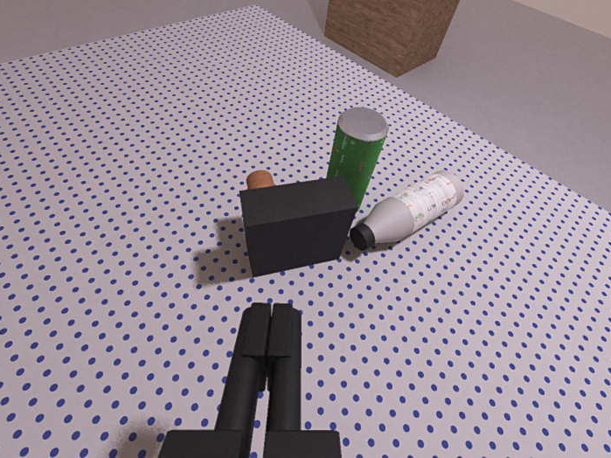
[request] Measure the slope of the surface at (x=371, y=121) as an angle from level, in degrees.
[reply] 0°
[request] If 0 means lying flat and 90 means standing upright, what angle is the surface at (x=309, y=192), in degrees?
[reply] 0°
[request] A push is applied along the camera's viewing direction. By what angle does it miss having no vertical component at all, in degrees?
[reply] 55°
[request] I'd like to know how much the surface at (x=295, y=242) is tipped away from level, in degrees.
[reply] 90°
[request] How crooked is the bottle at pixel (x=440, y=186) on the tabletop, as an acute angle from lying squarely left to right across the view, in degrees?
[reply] 34°
